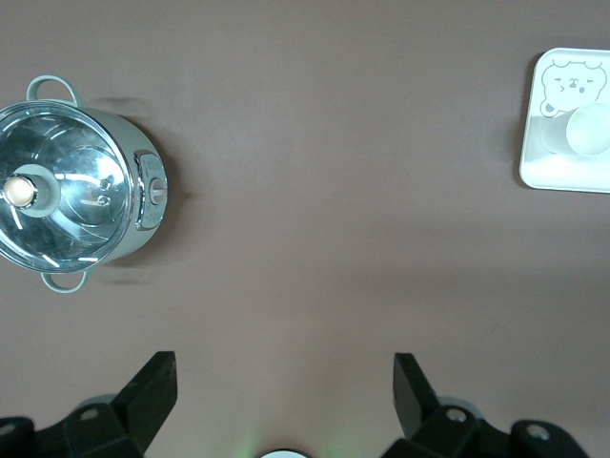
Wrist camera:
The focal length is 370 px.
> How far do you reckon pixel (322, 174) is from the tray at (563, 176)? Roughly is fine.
40 cm
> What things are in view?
Lidded pot, white tray, white round item on the tray, black gripper fingers, part of a white round object at the bottom edge
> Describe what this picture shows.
A pot with a clear lid sits on the left of a plain greyish-brown surface, with a white tray bearing a bear drawing at the upper right and black gripper fingers at the bottom.
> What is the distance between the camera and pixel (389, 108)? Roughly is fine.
61 cm
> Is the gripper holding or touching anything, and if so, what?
The gripper doesn't appear to be holding or touching anything.
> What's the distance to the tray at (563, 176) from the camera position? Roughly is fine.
61 cm
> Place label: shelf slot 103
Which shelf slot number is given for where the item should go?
The item should go in shelf slot 103.
